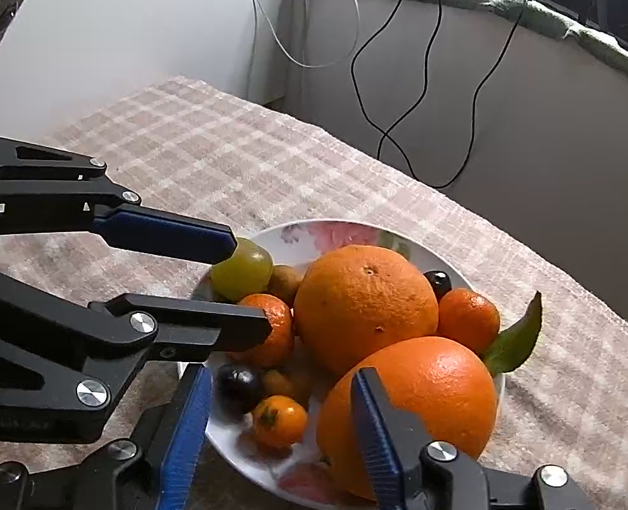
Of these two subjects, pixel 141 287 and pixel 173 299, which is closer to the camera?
pixel 173 299

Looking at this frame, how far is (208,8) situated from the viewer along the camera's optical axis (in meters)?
0.49

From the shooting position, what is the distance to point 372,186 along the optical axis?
1.144ft

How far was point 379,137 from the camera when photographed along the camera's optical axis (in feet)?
2.15

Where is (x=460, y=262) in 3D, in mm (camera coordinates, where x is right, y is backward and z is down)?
(115, -295, 5)

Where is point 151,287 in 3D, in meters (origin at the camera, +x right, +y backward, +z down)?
(-0.106, -0.241, 0.020)

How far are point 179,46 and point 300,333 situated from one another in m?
0.49

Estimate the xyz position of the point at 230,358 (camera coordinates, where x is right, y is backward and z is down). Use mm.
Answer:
(-42, -192, 53)

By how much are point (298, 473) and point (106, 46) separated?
50.8 centimetres

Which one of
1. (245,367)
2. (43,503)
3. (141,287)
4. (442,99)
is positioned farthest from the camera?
(442,99)

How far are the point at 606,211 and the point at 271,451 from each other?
0.58 metres

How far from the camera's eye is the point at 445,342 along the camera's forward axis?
14.9 cm

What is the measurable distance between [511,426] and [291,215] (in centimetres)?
22.1

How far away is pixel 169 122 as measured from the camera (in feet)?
1.29

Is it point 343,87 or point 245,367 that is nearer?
point 245,367

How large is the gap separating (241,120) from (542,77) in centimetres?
41.3

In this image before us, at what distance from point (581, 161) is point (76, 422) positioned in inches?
24.33

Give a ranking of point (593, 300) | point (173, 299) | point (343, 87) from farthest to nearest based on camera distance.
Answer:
point (343, 87)
point (593, 300)
point (173, 299)

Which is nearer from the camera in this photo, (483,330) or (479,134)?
(483,330)

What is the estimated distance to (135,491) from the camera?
2.47 inches

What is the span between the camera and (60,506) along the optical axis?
0.175ft

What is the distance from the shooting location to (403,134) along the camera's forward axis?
0.63m

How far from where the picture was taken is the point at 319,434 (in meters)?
0.14
